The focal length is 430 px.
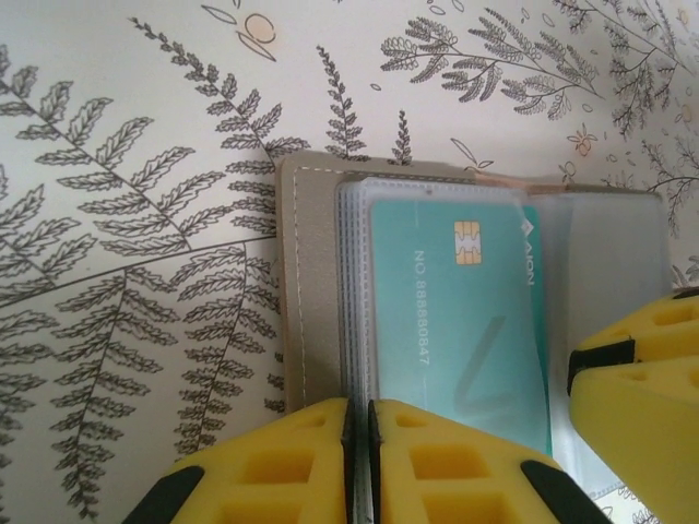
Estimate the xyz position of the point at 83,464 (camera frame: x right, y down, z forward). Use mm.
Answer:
(-49, 37, 77)

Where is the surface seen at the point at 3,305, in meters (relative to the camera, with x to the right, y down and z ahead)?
(-0.061, 0.007, 0.073)

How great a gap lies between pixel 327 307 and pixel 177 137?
0.161ft

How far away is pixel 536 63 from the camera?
0.155 m

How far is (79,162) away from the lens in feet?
0.266

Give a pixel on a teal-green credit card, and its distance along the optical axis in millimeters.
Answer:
(459,317), 106 millimeters

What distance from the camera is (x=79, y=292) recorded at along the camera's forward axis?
79 mm

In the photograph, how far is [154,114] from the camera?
0.291 ft

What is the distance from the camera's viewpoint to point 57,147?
8.0 cm

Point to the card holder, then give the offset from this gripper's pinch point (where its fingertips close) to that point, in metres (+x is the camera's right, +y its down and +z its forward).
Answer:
(310, 284), offset (-0.011, -0.030, 0.001)

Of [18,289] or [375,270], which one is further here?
[375,270]

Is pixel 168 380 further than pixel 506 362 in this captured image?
No

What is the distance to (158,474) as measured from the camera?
0.082 metres

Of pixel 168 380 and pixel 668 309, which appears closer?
pixel 168 380

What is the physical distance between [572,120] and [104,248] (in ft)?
0.537

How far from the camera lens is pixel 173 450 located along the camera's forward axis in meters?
0.084

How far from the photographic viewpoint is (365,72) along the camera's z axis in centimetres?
11.6

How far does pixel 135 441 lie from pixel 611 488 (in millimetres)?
149
